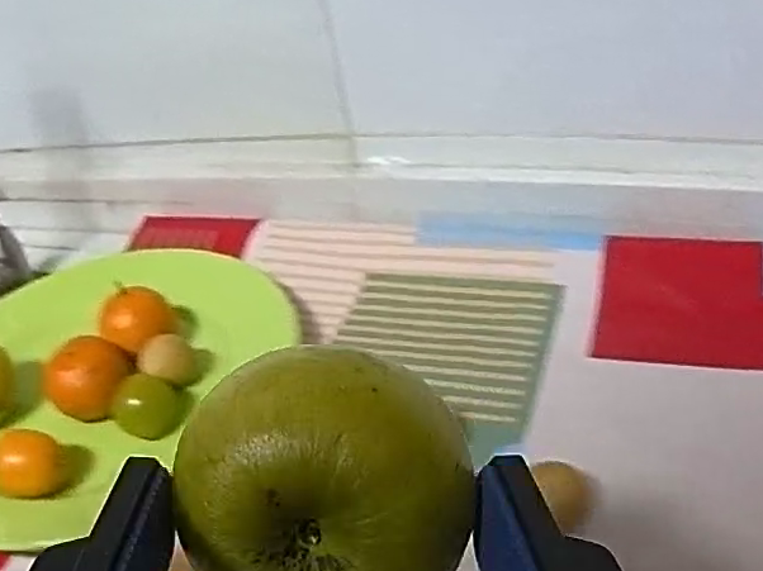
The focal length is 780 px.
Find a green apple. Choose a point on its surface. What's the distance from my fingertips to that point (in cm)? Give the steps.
Where the fingertips would meet: pixel (329, 477), depth ≈ 12.9 cm
Green apple: pixel (322, 480), depth ≈ 10.3 cm
Forward = object depth − fingertip depth = 10.3 − 12.9 = -2.6 cm
Right of the fingertips ≈ -0.1 cm
Down from the fingertips ≈ -0.7 cm
Total distance = √(forward² + right² + down²) = √((-2.6)² + (-0.1)² + (-0.7)²) = 2.7 cm
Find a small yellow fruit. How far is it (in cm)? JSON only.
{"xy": [167, 355], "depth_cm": 35.9}
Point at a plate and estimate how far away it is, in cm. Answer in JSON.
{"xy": [231, 303], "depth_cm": 40.2}
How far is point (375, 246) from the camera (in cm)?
43.3
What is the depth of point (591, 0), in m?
0.349
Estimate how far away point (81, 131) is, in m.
0.527
